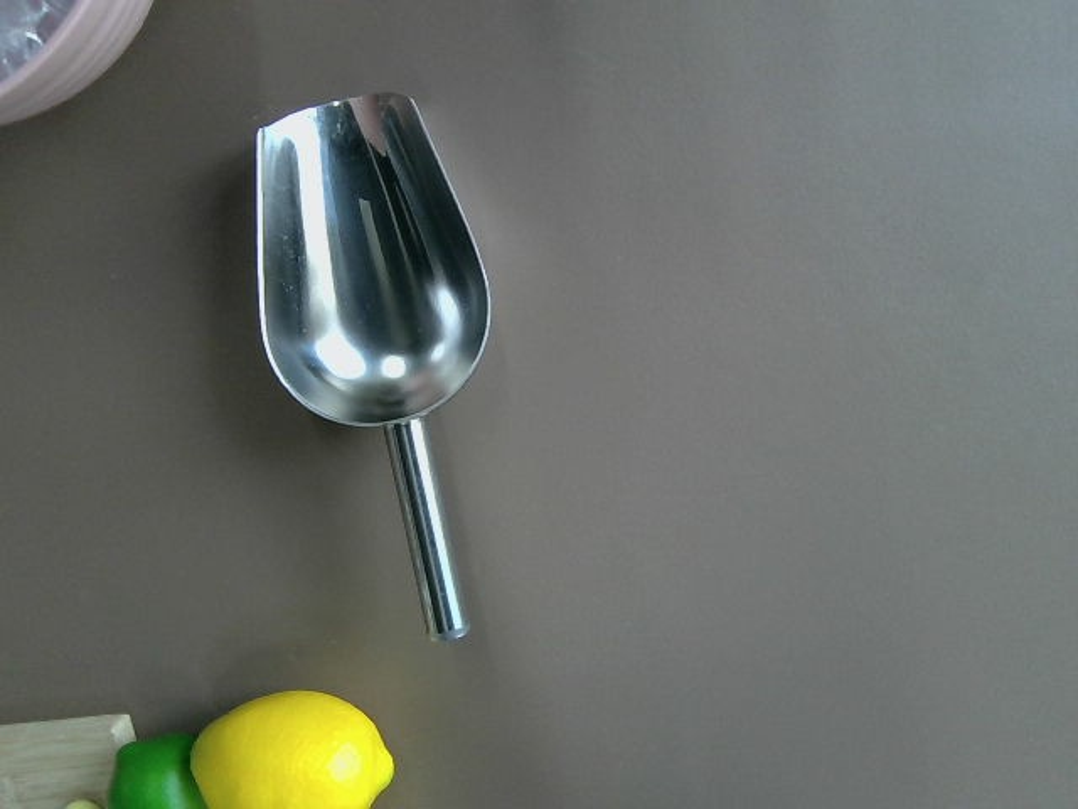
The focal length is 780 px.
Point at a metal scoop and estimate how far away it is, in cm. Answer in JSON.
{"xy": [373, 282], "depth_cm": 34.3}
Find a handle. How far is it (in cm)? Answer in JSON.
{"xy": [410, 447], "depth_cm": 32.7}
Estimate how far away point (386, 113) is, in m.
0.34
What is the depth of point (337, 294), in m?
0.34
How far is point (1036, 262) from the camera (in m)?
0.36
